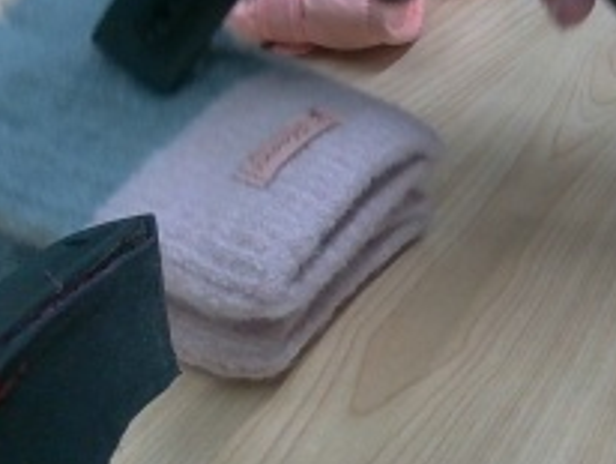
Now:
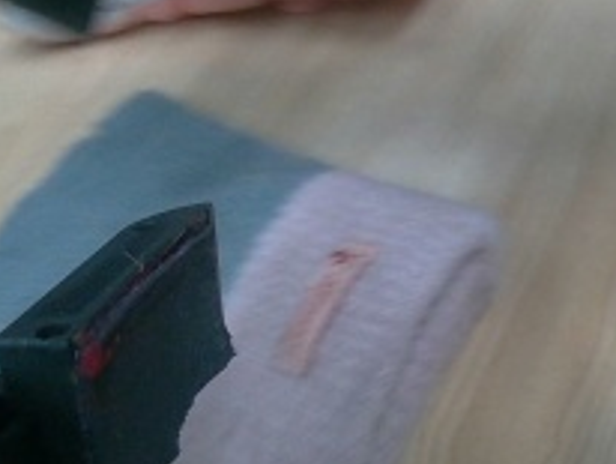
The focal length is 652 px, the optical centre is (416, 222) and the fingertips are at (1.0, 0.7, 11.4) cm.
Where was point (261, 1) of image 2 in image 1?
[265, 42]
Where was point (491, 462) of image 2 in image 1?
[403, 353]
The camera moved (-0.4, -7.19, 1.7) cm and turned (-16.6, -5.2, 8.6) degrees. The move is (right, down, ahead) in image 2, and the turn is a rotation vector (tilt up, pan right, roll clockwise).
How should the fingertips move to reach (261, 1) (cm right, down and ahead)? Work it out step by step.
Match in image 1: (265, 42)
Lens distortion: small
With the camera's turn undone = (265, 42) rotated by (16.6, 5.2, -8.6) degrees = (268, -154)
Parallax in y = -154 − 1 = -155 px
Pixels from centre = -154 − 222 = -376 px
Depth = (focal length × move down − pixels from centre × move ahead) / parallax = (652 × (-7.19) − (-376) × 1.7) / (-155) = (-4687.88 − (-639.2)) / (-155) = -4048.68 / (-155) = 26.1 cm
Right of the camera = (x − centre x) × depth / focal length = (261 − 416) × 26.1 / 652 = -6.2 cm
Down from the camera = (y − centre y) × depth / focal length = (1 − 222) × 26.1 / 652 = -8.8 cm
Offset = (right, down, depth) − fingertips = (-6.2, -8.8, 26.1) − (1.0, 0.7, 11.4) = (-7.2, -9.5, 14.7) cm
If I closed now, would that point be between the fingertips? no
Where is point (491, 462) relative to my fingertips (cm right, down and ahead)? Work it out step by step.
Match in image 1: (403, 353)
Lens distortion: small
With the camera's turn undone = (403, 353) rotated by (16.6, 5.2, -8.6) degrees = (468, 159)
Parallax in y = 159 − 462 = -303 px
Pixels from centre = 159 − 222 = -63 px
Depth = (focal length × move down − pixels from centre × move ahead) / parallax = (652 × (-7.19) − (-63) × 1.7) / (-303) = (-4687.88 − (-107.1)) / (-303) = -4580.78 / (-303) = 15.1 cm
Right of the camera = (x − centre x) × depth / focal length = (491 − 416) × 15.1 / 652 = 1.7 cm
Down from the camera = (y − centre y) × depth / focal length = (462 − 222) × 15.1 / 652 = 5.6 cm
Offset = (right, down, depth) − fingertips = (1.7, 5.6, 15.1) − (1.0, 0.7, 11.4) = (0.7, 4.9, 3.7) cm
If I closed now, would that point be between the fingertips? no
